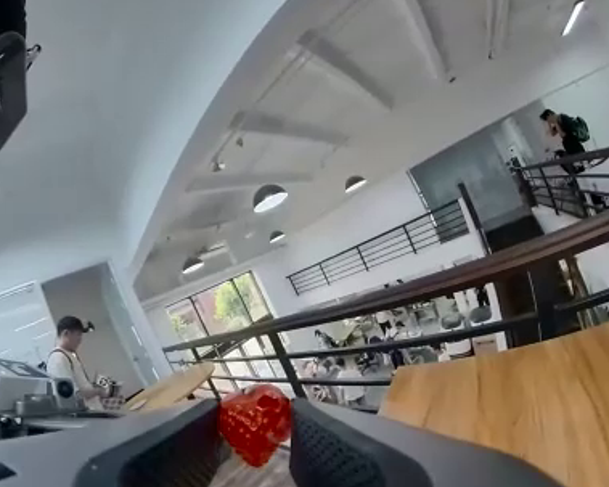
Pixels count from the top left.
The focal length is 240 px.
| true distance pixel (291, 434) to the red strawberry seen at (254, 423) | 1.9cm |
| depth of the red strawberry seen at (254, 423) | 9.2cm |
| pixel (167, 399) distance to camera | 108.8cm |
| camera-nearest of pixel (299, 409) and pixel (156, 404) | pixel (299, 409) |
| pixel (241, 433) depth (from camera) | 9.0cm |
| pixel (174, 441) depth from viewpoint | 6.3cm |
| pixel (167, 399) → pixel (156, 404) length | 9.1cm |
